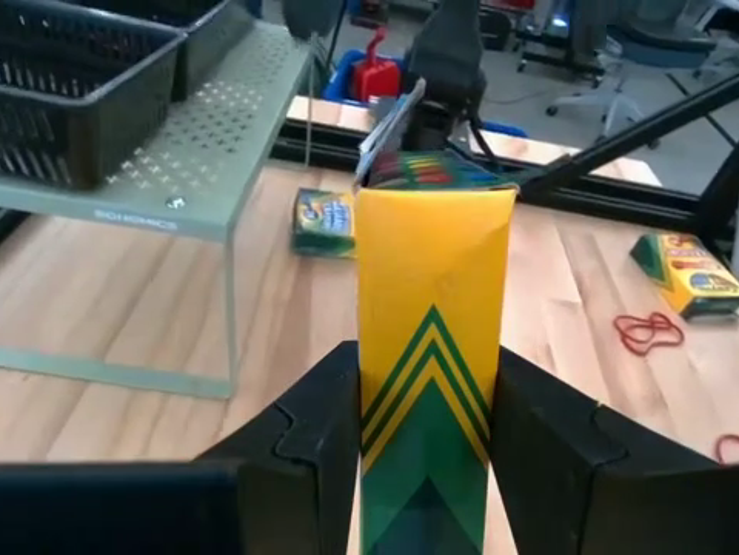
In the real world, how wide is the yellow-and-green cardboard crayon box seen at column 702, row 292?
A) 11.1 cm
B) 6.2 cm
A

